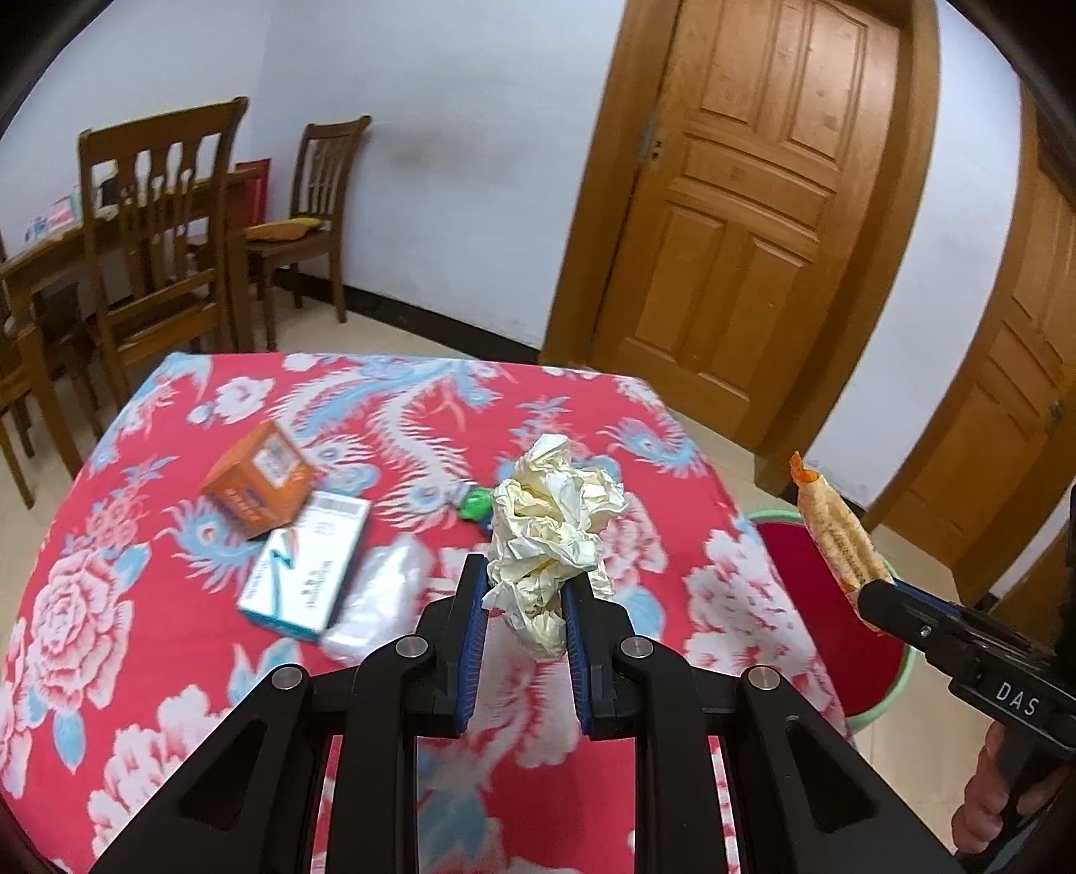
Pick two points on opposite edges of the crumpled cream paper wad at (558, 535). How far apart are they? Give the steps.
Actual span: about 5.1 cm
Opposite edges: (496, 609), (610, 476)
Span in the image = sqrt((610 - 496)^2 + (609 - 476)^2) = 175 px
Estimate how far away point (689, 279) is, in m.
1.29
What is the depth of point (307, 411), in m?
0.31
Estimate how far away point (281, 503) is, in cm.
19.4
